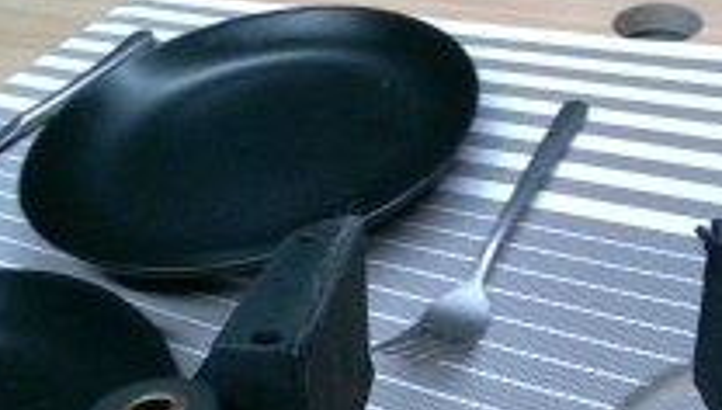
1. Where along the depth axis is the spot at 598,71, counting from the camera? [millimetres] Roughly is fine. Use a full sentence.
From the look of it, the spot at 598,71 is 385 millimetres from the camera.
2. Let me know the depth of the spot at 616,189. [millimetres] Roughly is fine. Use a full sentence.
The z-distance from the camera to the spot at 616,189 is 313 millimetres.
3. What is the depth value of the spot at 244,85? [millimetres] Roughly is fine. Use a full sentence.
The distance between the camera and the spot at 244,85 comes out to 425 millimetres.
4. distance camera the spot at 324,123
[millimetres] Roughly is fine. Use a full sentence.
The spot at 324,123 appears at a camera distance of 383 millimetres.
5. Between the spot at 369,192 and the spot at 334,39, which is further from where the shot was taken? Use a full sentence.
Of the spot at 334,39 and the spot at 369,192, the more remote from the camera is the spot at 334,39.
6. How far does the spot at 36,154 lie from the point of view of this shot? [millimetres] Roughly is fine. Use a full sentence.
In this image, the depth of the spot at 36,154 is roughly 377 millimetres.
